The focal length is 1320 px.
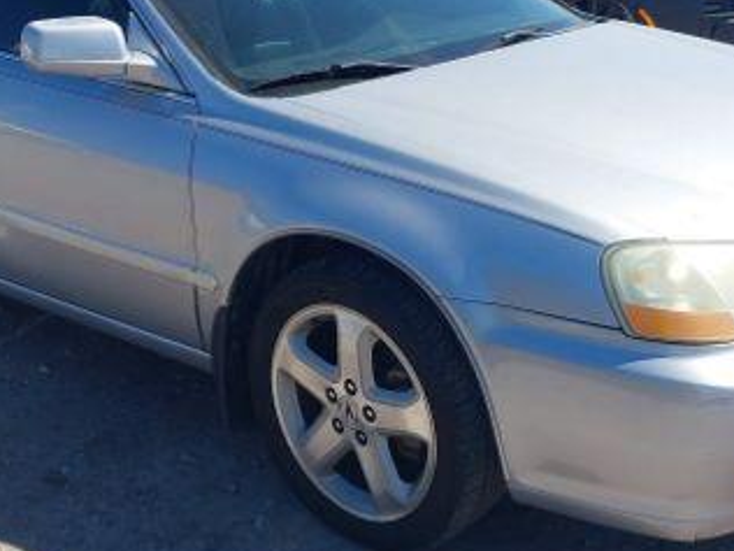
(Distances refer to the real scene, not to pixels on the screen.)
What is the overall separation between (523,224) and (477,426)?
0.49m

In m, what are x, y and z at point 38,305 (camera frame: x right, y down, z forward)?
(-1.06, 0.10, 4.26)

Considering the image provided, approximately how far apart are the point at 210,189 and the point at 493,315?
933mm

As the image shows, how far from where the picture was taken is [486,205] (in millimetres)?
2994

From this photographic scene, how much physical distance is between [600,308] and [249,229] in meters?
1.00

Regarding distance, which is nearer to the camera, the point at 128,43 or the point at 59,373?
the point at 128,43

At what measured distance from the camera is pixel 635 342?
282 centimetres

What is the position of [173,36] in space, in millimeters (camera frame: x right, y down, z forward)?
(-543, -668, 3658)

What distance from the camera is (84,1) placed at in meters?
3.95

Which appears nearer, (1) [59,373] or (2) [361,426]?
(2) [361,426]

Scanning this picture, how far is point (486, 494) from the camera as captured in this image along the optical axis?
10.5 feet

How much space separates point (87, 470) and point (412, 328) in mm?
1311

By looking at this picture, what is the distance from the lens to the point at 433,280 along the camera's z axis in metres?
3.03

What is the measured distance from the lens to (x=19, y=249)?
4150mm

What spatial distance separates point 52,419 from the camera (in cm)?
422

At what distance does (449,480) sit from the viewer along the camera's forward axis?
10.3 ft

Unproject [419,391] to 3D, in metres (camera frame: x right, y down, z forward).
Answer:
(0.12, 0.27, 3.16)

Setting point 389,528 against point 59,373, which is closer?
point 389,528

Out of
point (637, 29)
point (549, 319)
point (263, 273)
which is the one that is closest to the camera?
point (549, 319)

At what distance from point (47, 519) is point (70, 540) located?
0.14m

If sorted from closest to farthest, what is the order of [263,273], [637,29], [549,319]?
[549,319] < [263,273] < [637,29]

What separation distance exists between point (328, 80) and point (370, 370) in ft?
2.76

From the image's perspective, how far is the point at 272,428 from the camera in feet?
11.7
